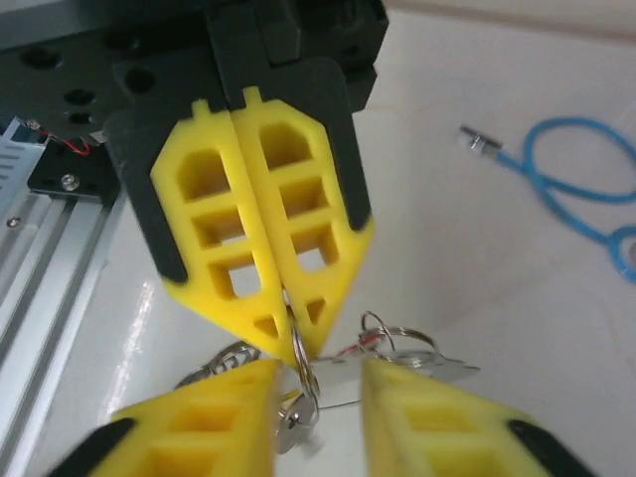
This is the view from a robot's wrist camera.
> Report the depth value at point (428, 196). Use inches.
The camera is 14.3 in from point (428, 196).
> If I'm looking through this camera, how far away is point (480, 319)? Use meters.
Estimated at 0.308 m.
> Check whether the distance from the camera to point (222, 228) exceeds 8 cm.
Yep.
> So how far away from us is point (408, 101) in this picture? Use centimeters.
42.9 cm, roughly.
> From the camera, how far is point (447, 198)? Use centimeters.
It's about 36.6 cm away.
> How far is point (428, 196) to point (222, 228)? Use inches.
About 11.8 in apart.
